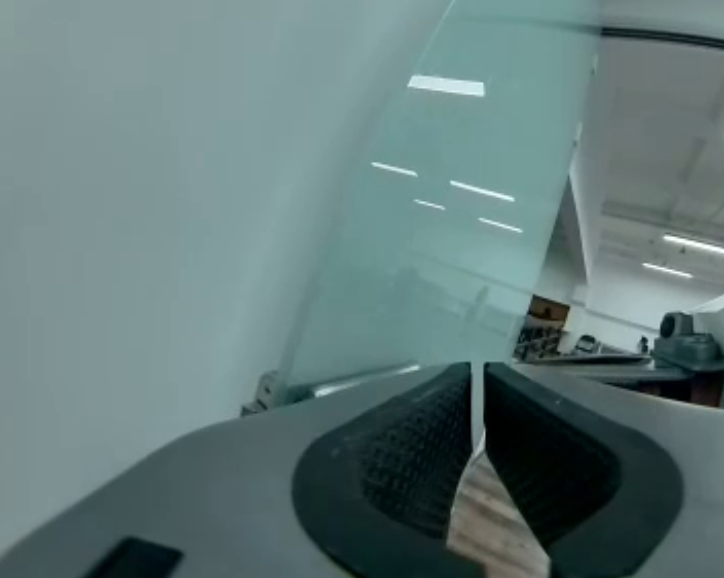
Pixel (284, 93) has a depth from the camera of 11.0 inches.
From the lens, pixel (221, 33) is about 8.6 inches away.
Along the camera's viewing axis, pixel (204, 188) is 10.9 inches out.
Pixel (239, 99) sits 10.1 inches from the camera.
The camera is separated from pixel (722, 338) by 4.2 inches.
